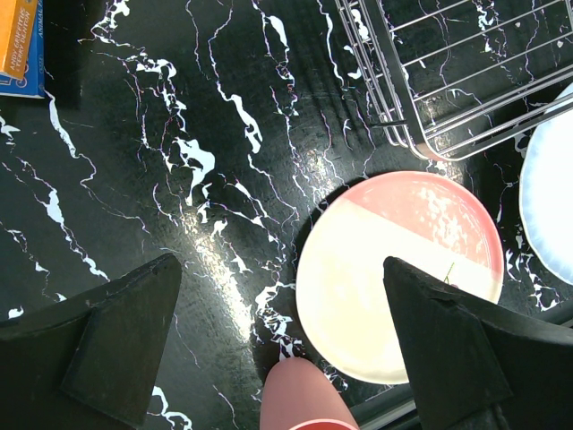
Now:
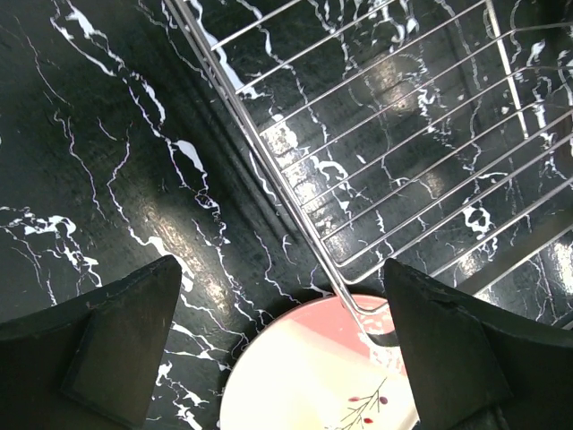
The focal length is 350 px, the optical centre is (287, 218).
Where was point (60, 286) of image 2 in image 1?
[152, 122]
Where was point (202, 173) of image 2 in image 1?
[285, 47]
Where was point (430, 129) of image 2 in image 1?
[487, 48]
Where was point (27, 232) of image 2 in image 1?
[138, 68]
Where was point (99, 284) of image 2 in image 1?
[183, 128]
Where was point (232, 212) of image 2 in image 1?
[304, 88]
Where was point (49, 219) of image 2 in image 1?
[157, 61]
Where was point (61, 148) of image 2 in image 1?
[180, 3]
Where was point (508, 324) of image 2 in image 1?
on the gripper
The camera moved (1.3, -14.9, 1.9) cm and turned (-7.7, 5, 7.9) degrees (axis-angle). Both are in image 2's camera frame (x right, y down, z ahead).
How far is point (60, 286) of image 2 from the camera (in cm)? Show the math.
In image 1: (152, 122)
Lens distortion: small
Without the rotation = (152, 122) rotated by (7.7, -5, -7.9) degrees = (92, 88)
Parallax in y = 88 - 286 = -198 px
Pixels from centre = 88 - 218 = -130 px
Depth = (focal length * move down - pixels from centre * move ahead) / parallax = (350 * (-14.9) - (-130) * 1.9) / (-198) = (-5215 - (-247)) / (-198) = -4968 / (-198) = 25.1 cm
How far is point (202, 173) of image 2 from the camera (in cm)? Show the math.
In image 1: (285, 47)
Lens distortion: small
Without the rotation = (285, 47) rotated by (7.7, -5, -7.9) degrees = (224, -13)
Parallax in y = -13 - 173 = -186 px
Pixels from centre = -13 - 218 = -231 px
Depth = (focal length * move down - pixels from centre * move ahead) / parallax = (350 * (-14.9) - (-231) * 1.9) / (-186) = (-5215 - (-438.9)) / (-186) = -4776.1 / (-186) = 25.7 cm
